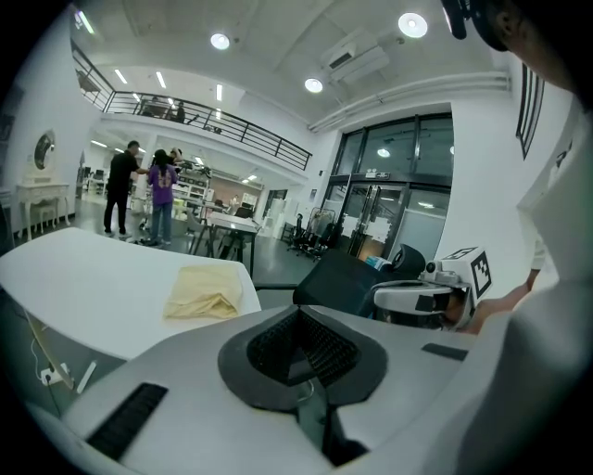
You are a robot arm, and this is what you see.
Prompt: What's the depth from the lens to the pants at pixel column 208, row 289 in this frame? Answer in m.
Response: Depth: 0.38 m.

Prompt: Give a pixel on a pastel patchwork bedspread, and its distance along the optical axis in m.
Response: No pastel patchwork bedspread in view, so I can't say.

